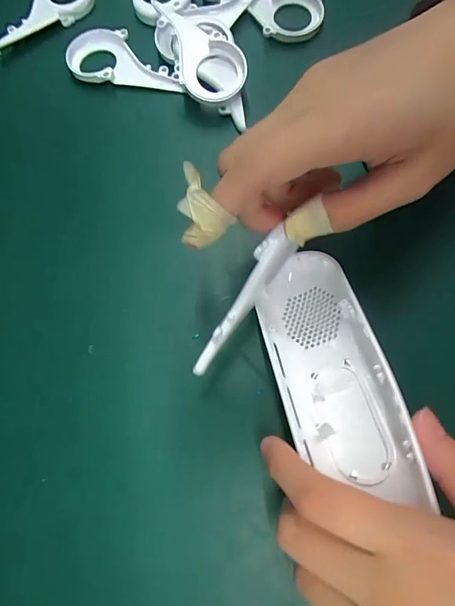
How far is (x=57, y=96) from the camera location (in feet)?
1.041

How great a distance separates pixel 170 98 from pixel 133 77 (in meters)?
0.033

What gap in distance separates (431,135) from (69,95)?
0.265m

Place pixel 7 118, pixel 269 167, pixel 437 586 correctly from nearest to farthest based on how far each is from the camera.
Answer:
pixel 437 586
pixel 269 167
pixel 7 118

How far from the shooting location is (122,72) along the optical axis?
314 millimetres

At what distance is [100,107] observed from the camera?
1.026 ft

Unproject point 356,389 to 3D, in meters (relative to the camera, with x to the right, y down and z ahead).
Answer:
(0.065, 0.045, 0.198)

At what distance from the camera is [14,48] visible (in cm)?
32.5

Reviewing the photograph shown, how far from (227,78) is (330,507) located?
0.284 m

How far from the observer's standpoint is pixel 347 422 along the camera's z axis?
0.193m

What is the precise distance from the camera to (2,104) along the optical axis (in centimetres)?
31.1

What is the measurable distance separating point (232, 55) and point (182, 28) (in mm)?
42

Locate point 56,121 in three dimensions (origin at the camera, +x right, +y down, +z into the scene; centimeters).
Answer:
(-12.9, -13.4, 31.2)

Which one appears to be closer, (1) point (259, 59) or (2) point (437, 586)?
(2) point (437, 586)

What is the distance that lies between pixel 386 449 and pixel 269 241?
0.112 meters

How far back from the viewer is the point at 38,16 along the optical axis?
1.096 feet

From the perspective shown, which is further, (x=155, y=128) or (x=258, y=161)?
(x=155, y=128)

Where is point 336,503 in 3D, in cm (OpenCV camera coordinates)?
(4.1, 7.7, 14.5)

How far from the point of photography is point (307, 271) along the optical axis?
24.2 centimetres

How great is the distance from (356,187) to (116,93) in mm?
217

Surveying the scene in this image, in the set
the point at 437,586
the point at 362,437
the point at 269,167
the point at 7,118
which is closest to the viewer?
the point at 437,586

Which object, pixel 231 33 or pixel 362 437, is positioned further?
pixel 231 33

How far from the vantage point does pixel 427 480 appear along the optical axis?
0.154 meters
